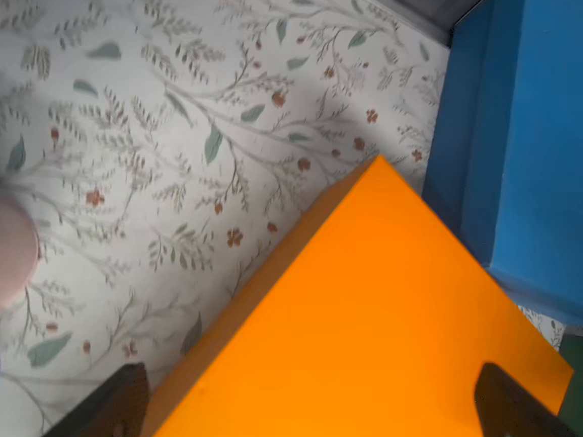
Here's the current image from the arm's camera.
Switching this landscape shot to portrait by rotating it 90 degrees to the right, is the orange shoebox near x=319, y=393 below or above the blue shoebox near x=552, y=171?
above
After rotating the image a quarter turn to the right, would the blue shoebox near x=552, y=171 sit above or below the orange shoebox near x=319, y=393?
below
